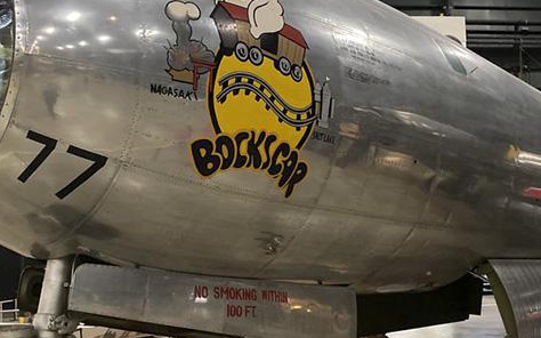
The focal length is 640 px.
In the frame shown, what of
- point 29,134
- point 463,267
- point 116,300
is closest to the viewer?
point 29,134

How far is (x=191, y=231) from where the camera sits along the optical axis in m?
3.95

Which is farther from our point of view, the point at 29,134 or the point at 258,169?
the point at 258,169

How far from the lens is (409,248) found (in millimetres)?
5401

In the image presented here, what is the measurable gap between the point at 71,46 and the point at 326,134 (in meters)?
1.72

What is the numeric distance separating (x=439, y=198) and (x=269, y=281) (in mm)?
1705

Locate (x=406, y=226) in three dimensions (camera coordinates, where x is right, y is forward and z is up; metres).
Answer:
(1.11, 5.17, -0.47)

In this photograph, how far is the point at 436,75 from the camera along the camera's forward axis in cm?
536

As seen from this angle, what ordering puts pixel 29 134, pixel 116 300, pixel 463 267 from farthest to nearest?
pixel 463 267, pixel 116 300, pixel 29 134

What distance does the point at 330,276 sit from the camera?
4.99 m

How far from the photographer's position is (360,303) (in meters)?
6.90

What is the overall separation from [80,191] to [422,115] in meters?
2.75

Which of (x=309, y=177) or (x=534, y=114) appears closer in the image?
(x=309, y=177)

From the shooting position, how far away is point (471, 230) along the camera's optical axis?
5.95m

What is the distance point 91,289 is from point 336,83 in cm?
208

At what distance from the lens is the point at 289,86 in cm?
404

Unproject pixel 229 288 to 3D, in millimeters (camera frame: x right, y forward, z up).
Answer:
(-278, 4335, -819)

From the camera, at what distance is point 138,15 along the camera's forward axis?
3.62 meters

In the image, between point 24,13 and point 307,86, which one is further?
point 307,86

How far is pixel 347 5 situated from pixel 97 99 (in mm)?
2278

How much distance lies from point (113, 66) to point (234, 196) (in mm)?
1078

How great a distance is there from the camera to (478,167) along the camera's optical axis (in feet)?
18.6

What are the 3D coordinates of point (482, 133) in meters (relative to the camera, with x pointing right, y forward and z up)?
(1.90, 5.76, 0.32)
